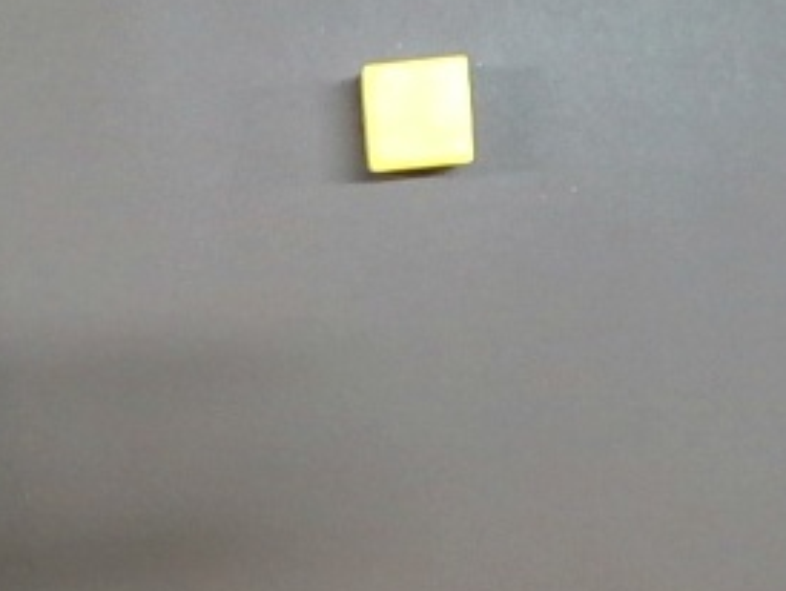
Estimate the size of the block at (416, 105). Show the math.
Actual size ≈ 5.2 cm
Opposite edges: (413, 57), (421, 169)
Apparent size = sqrt((421 - 413)^2 + (169 - 57)^2) = 112 px
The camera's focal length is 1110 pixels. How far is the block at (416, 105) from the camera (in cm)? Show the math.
Distance = focal length * actual size / apparent size = 1110 * 5.2 / 112 = 51.5 cm
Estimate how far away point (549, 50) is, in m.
0.559
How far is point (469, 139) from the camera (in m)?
0.535
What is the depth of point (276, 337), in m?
0.598
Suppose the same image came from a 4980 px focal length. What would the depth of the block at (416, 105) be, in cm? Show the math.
Distance = focal length * actual size / apparent size = 4980 * 5.2 / 112 = 231.2 cm
